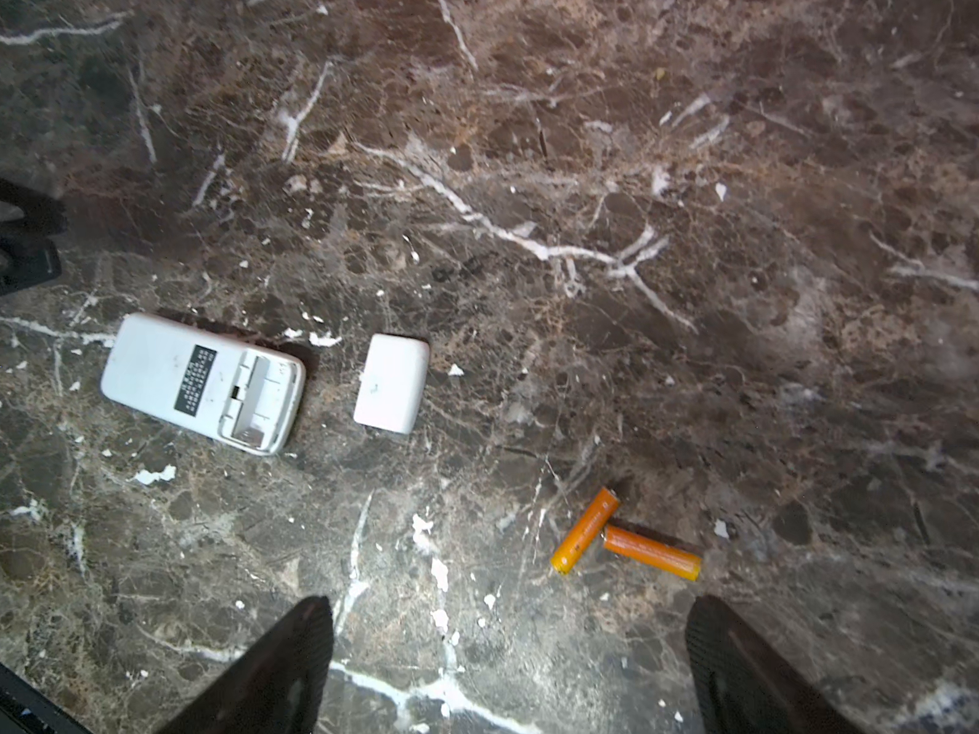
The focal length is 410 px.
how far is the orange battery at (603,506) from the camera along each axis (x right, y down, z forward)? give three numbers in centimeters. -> (4.6, 5.4, 19.4)
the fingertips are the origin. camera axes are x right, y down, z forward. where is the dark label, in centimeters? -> (-17.7, -6.2, 14.7)
